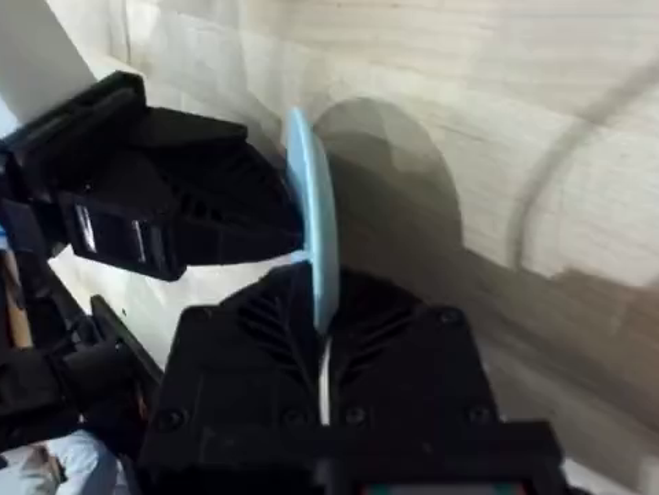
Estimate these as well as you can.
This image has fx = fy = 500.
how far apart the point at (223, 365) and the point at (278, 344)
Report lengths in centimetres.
1.8 cm
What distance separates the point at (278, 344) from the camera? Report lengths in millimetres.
139 mm
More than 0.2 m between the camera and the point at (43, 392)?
yes
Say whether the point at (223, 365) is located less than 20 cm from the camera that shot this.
yes
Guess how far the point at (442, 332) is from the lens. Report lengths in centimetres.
13.9 cm
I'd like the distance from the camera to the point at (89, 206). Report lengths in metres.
0.206 m
